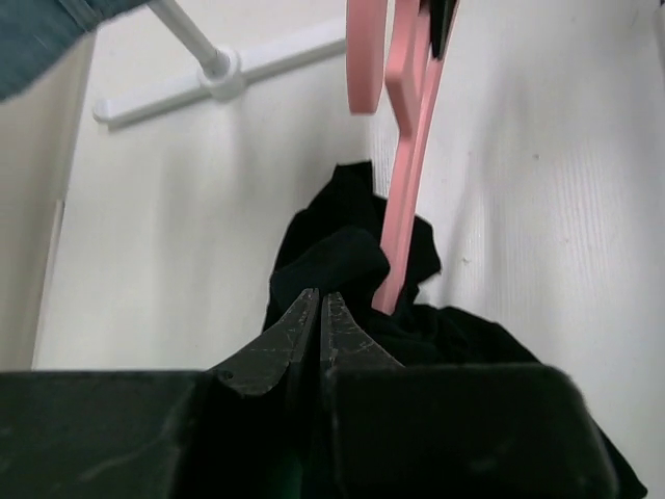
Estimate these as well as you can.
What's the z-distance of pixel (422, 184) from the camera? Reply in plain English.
Maybe 41.2 centimetres.

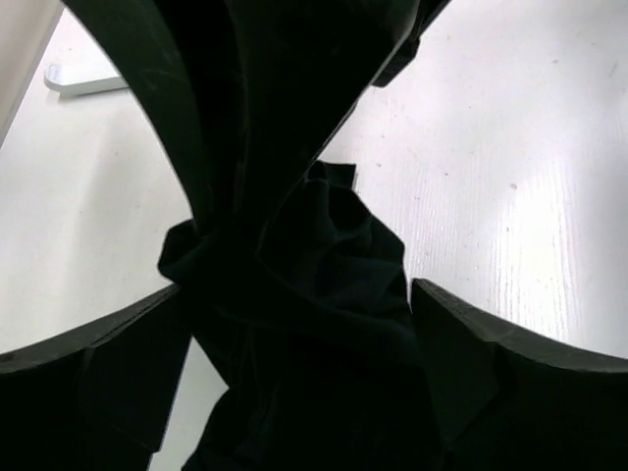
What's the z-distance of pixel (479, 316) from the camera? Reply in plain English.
Maybe 9.9 centimetres.

